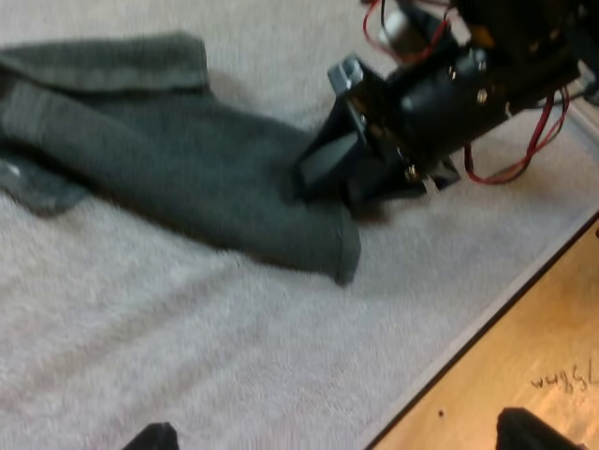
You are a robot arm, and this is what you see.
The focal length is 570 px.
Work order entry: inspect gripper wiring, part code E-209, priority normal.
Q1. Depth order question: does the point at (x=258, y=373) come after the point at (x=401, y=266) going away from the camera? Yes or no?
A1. No.

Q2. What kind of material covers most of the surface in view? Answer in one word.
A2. Fabric

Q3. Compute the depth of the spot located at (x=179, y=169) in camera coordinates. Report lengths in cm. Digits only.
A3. 34.7

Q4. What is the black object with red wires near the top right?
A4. It is a robot arm with a gripper.

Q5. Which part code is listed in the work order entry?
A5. Part code E-209

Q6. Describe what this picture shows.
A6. A black robot gripper with red wires is at the edge of a folded dark grey-green cloth lying on a light grey fabric surface, with a strip of wood at the lower right.

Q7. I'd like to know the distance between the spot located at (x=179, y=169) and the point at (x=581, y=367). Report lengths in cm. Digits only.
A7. 29.5

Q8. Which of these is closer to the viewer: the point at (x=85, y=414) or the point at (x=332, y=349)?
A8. point at (x=85, y=414)

